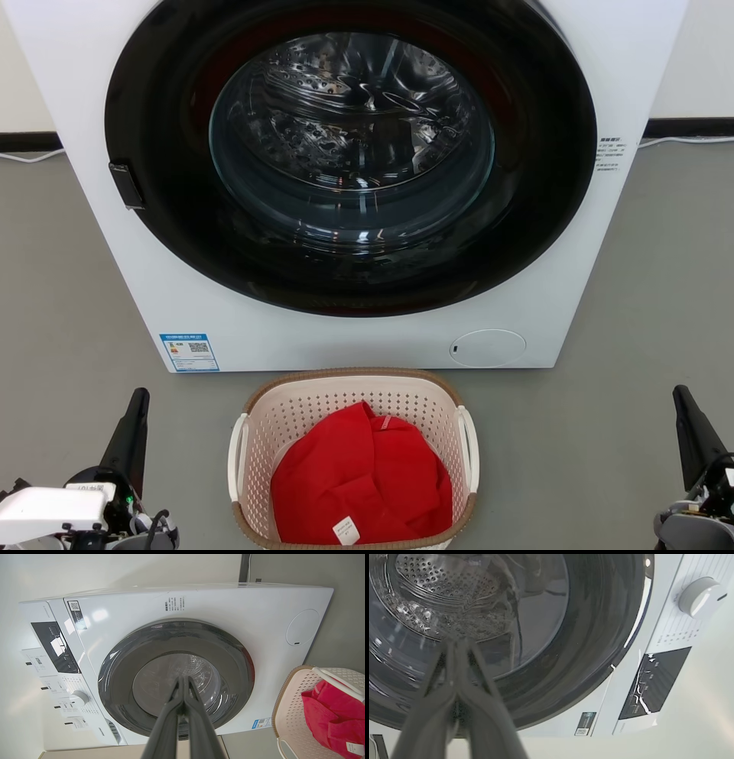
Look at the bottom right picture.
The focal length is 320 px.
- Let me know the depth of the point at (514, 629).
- I'd estimate 0.44 m.
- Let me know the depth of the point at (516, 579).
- I'd estimate 0.39 m.
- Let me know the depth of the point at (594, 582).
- I'd estimate 0.38 m.
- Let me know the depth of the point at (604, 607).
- I'd estimate 0.40 m.
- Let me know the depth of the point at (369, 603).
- I'd estimate 0.35 m.
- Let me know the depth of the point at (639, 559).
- I'd estimate 0.35 m.
